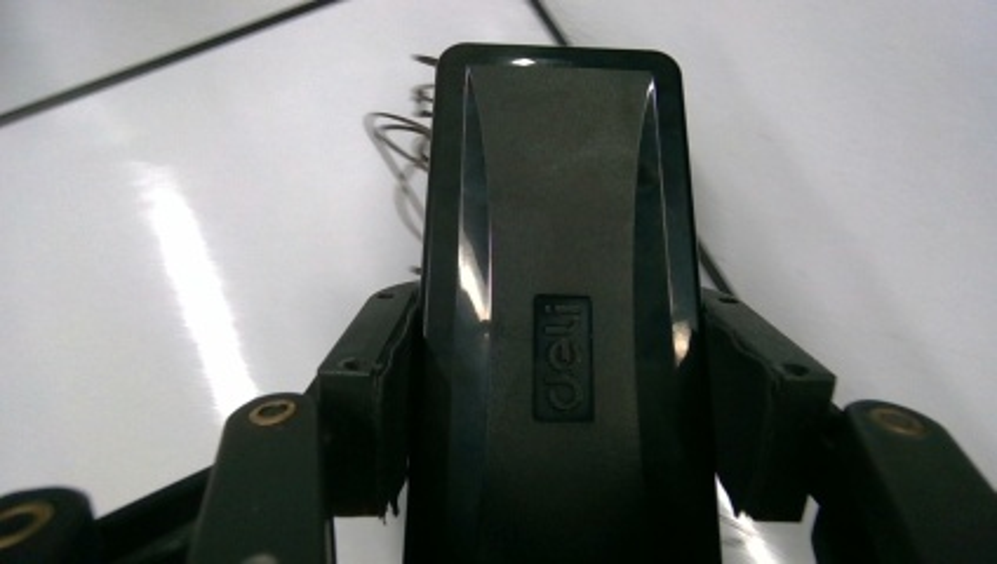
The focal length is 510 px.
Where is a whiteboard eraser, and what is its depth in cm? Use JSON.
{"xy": [553, 318], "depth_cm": 7.6}
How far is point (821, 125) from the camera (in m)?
0.139
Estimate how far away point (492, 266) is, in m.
0.078
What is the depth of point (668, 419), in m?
0.073
